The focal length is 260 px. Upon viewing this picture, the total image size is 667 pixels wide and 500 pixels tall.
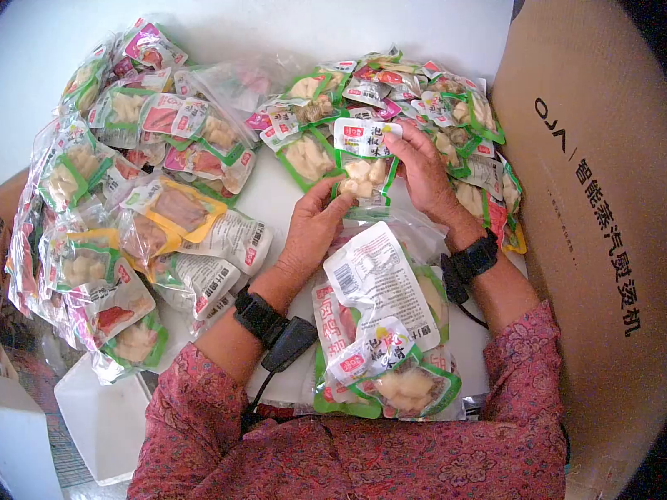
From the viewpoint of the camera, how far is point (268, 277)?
0.889 feet

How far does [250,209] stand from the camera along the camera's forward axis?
364 mm

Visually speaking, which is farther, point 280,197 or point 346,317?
point 280,197

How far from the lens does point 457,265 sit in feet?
0.95

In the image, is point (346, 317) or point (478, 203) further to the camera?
point (478, 203)

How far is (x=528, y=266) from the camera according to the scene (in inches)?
13.22

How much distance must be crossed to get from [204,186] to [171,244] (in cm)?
13.3

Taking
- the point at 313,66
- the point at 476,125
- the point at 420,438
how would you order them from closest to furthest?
the point at 420,438 < the point at 476,125 < the point at 313,66

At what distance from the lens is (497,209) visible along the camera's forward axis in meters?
0.35

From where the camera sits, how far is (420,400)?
0.21 metres

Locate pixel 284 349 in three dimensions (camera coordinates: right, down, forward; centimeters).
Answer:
(-5.3, 11.0, 26.4)

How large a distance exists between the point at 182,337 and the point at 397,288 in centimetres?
27.6

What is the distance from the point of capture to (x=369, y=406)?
0.24 metres

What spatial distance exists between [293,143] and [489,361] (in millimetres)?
427

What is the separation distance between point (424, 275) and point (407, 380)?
12.5cm

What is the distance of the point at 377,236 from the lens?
0.872 feet

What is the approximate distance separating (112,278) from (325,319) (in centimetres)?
26.7

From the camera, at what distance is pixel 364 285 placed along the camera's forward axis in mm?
243

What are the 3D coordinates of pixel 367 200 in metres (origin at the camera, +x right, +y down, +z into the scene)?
(0.043, -0.062, 0.316)

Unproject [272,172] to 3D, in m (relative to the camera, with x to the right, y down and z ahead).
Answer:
(-0.104, -0.134, 0.416)

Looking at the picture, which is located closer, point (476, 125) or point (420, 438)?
point (420, 438)

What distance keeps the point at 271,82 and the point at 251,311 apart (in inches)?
17.89

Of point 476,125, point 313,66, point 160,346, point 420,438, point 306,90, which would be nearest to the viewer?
point 420,438
